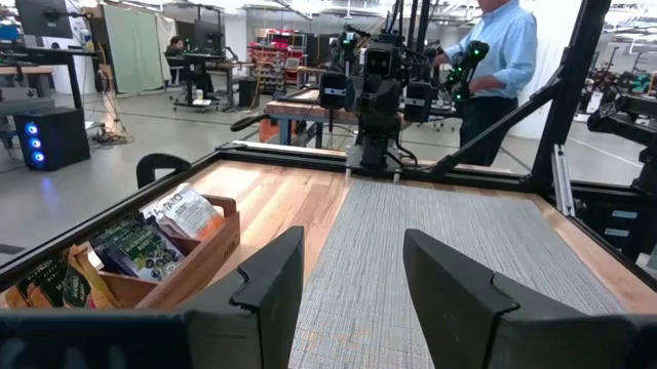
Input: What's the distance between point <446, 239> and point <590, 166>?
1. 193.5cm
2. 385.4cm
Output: 2
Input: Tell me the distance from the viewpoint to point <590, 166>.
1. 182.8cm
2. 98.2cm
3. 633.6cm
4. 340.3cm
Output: 4
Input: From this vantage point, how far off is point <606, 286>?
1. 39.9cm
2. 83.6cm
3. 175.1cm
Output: 1
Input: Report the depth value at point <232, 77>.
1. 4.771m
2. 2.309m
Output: 1
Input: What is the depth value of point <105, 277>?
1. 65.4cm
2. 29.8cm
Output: 2
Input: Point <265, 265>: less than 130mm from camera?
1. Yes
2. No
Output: 1
